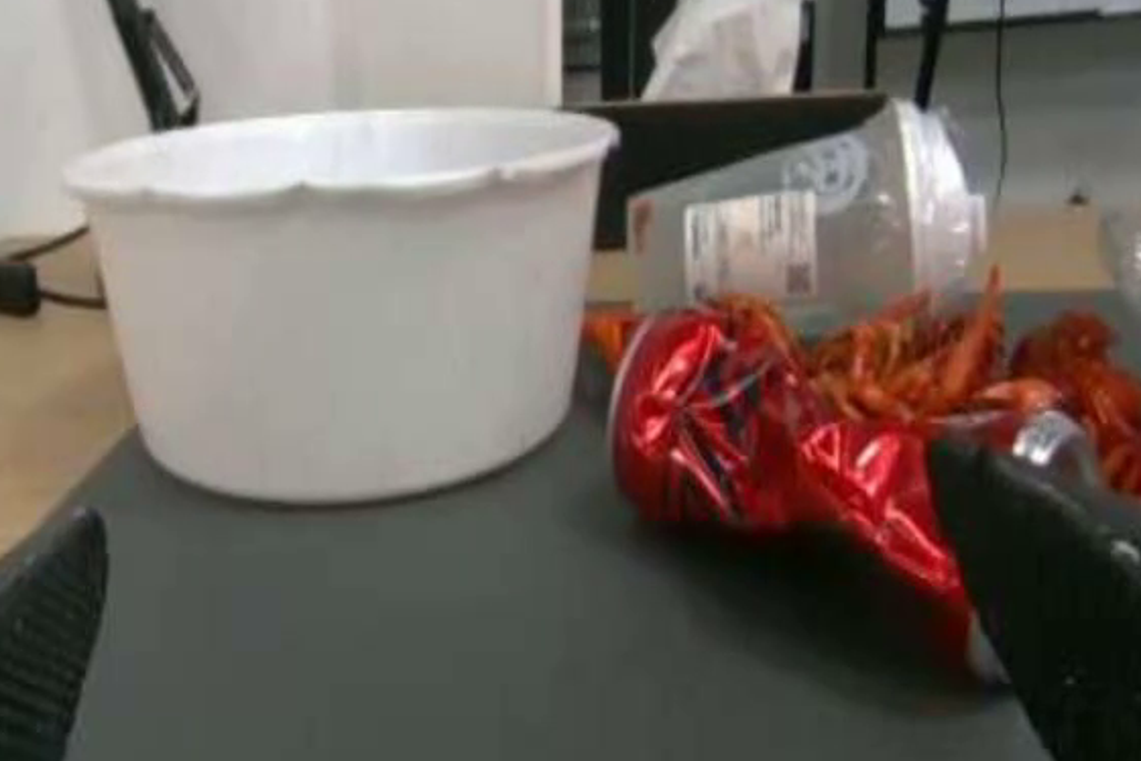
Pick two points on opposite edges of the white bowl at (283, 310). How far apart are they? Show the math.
Actual size ≈ 17.7 cm
Edges: (113, 318), (582, 296)
Apparent size = sqrt((582 - 113)^2 + (318 - 296)^2) = 470 px
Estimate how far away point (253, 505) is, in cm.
36.1
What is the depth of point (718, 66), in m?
0.720
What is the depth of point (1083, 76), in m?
2.532
